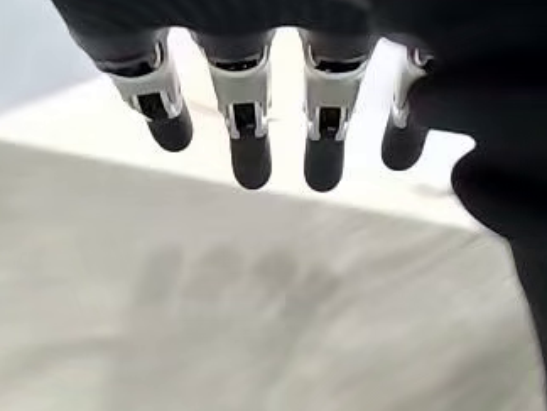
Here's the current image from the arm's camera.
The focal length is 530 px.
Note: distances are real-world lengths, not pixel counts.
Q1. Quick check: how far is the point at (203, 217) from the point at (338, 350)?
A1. 0.101 meters.

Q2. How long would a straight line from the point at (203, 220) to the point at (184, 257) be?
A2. 0.021 meters.

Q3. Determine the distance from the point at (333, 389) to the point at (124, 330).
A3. 0.114 meters.

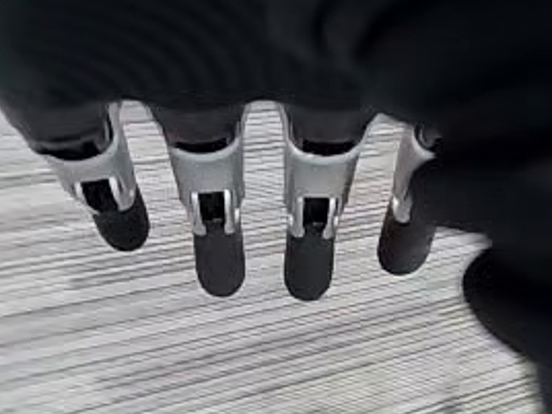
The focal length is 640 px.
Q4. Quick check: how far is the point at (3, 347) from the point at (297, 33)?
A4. 0.575 meters.

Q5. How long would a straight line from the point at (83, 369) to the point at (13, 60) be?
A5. 0.544 meters.

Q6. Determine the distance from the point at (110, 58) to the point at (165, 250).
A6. 0.580 meters.

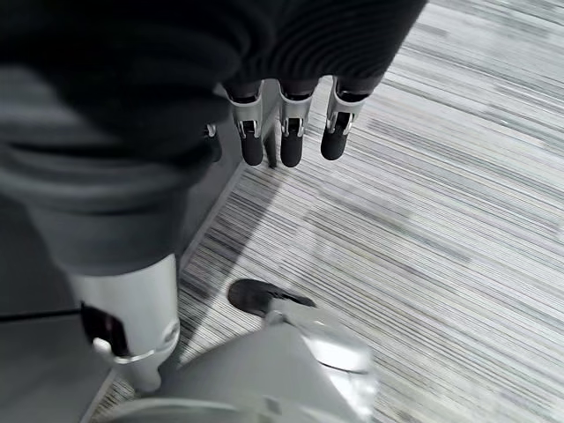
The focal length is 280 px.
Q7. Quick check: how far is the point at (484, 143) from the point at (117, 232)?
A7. 0.750 meters.

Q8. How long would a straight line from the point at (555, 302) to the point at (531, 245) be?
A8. 0.109 meters.

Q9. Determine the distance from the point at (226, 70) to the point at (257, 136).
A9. 0.119 meters.

